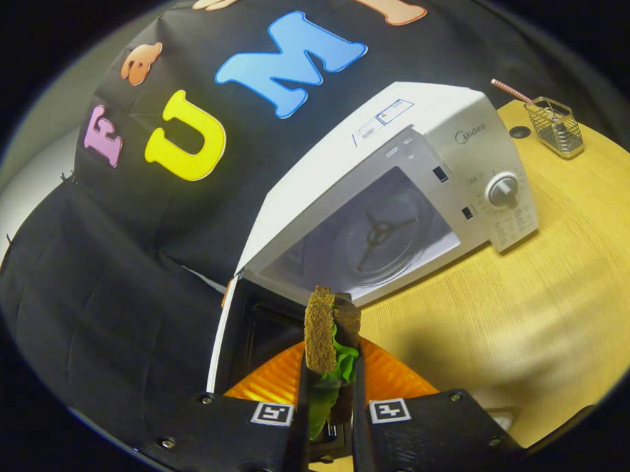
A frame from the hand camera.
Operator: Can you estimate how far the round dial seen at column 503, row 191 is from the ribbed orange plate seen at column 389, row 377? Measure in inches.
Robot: 8.5
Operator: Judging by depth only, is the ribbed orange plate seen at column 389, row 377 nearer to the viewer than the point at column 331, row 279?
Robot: Yep
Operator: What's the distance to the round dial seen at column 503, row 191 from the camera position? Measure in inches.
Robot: 6.8
